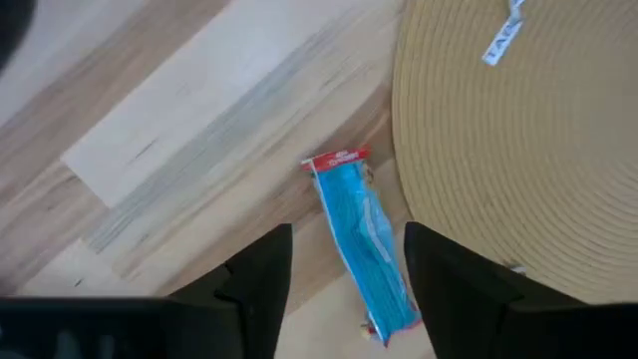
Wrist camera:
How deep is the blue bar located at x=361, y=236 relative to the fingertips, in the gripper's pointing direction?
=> 75 mm
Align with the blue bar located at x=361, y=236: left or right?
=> right
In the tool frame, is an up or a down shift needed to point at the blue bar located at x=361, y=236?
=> down
